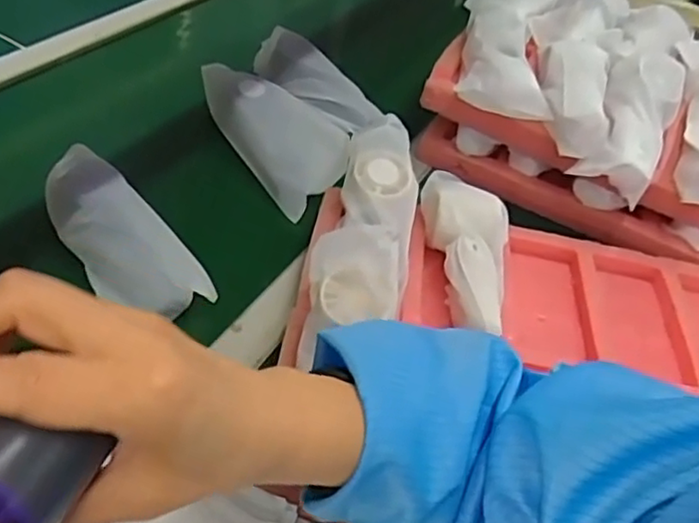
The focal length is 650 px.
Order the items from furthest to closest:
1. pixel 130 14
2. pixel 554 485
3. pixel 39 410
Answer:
pixel 130 14, pixel 554 485, pixel 39 410

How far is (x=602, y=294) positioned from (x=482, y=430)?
31.8cm

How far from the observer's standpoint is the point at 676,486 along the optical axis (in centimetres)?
27.2

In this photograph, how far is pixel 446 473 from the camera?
33.1 cm

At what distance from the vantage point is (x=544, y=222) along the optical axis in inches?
28.52

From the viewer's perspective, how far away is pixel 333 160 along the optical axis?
644 millimetres

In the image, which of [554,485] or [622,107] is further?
[622,107]

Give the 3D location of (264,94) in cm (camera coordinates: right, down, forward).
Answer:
(-9.0, -17.5, 68.0)

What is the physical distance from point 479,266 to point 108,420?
0.399 m

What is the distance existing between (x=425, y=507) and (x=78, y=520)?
0.168 meters

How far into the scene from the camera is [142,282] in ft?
1.660

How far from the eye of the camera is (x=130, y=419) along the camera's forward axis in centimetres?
21.2

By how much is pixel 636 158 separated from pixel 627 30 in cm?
22.3

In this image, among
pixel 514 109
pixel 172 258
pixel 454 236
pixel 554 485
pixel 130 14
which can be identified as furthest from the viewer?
pixel 130 14

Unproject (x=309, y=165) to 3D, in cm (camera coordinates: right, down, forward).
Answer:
(-4.0, -9.6, 64.6)

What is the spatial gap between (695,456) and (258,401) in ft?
0.609

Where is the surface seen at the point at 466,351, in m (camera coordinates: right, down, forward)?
(0.069, 0.054, 0.396)

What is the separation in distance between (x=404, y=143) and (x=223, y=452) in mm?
423

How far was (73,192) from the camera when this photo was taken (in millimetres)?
514

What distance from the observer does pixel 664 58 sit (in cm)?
70.9

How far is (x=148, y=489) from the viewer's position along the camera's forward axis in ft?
0.770

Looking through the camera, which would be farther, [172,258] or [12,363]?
[172,258]

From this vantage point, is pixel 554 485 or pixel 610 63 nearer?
pixel 554 485
